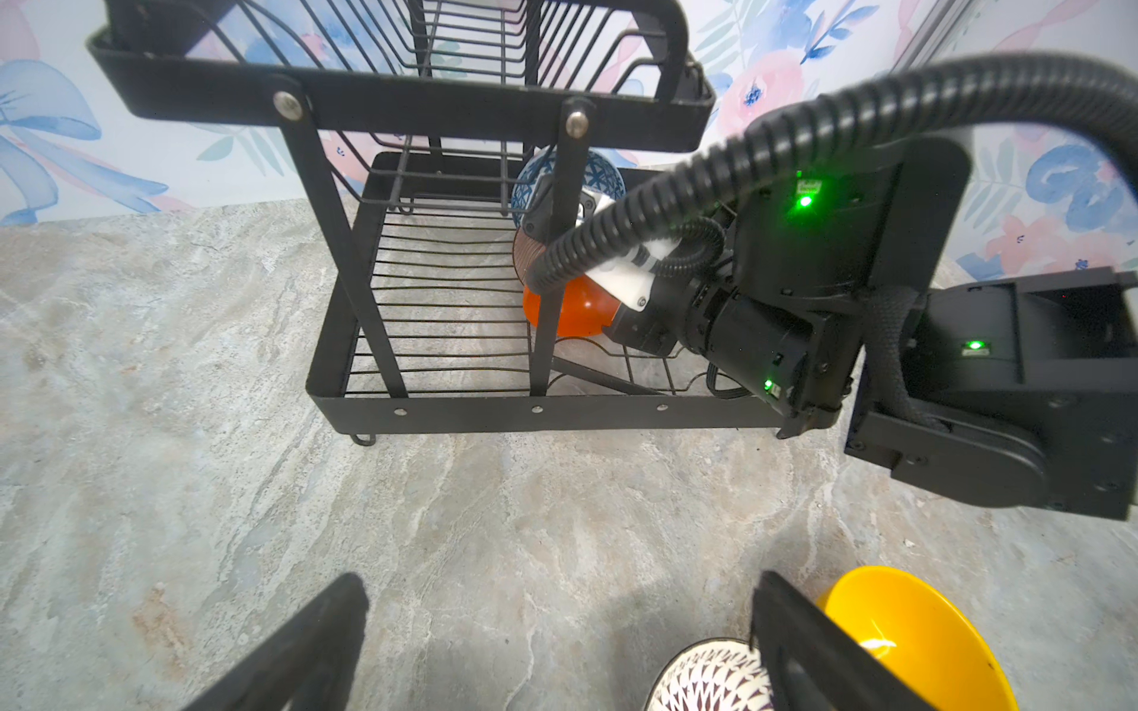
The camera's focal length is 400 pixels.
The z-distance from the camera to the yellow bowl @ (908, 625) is 26.3 cm.
